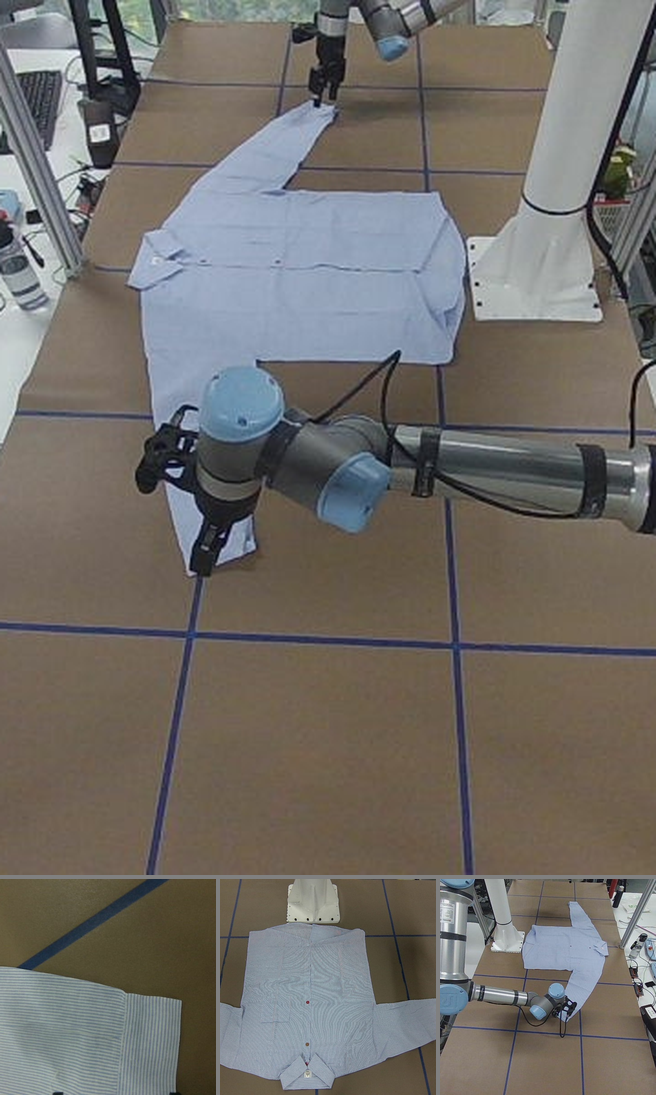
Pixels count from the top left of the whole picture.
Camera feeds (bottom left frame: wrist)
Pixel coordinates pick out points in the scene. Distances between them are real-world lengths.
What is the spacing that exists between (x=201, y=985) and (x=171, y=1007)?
1.11 inches

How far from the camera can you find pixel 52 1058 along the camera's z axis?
0.591 feet

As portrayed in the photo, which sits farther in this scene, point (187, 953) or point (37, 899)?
point (37, 899)

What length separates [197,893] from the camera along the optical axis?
165 mm

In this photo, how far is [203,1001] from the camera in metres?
0.163

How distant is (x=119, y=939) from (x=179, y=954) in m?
0.049

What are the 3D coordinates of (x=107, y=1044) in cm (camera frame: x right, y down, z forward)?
(0.0, 4.8, 17.3)

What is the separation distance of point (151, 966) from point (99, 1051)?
82 millimetres

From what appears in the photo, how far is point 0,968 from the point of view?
0.190 m

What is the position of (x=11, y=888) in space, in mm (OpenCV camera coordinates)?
(-92, -93, 192)

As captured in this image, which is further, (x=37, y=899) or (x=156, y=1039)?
(x=37, y=899)

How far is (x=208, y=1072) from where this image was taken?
16.2cm

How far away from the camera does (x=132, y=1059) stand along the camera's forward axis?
16.9cm

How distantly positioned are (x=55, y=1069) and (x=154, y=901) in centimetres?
16.4

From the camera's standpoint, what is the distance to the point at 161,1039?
0.545 feet

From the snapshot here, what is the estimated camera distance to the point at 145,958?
17.1 cm
